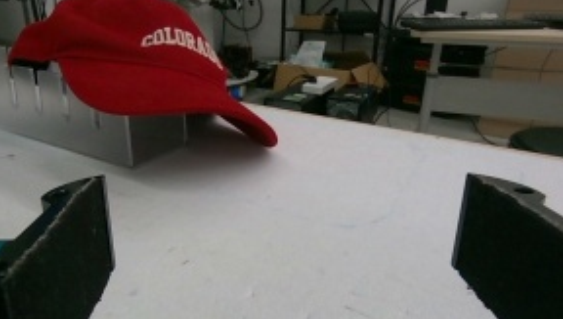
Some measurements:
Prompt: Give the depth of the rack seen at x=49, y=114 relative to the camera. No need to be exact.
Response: 0.35 m

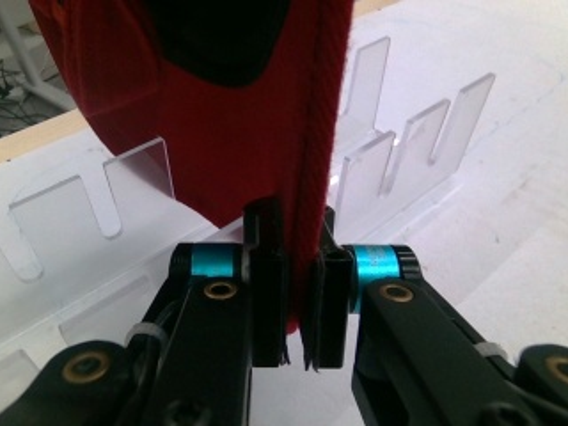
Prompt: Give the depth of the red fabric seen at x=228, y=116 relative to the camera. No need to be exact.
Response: 0.12 m

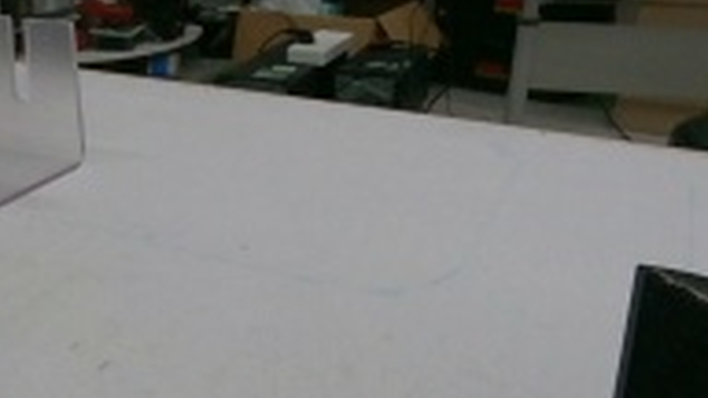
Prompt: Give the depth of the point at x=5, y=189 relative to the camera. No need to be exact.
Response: 0.33 m

